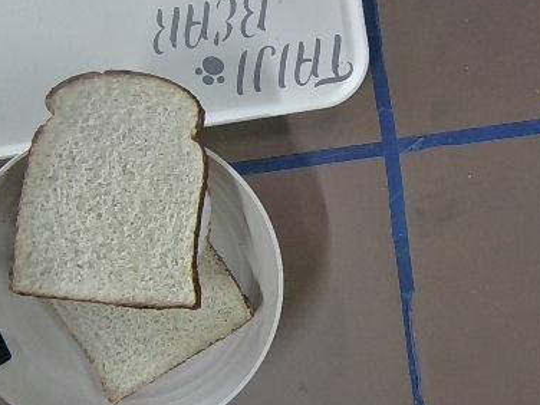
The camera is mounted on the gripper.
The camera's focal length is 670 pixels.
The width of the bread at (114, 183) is 0.105 m.
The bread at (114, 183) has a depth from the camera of 0.379 m.
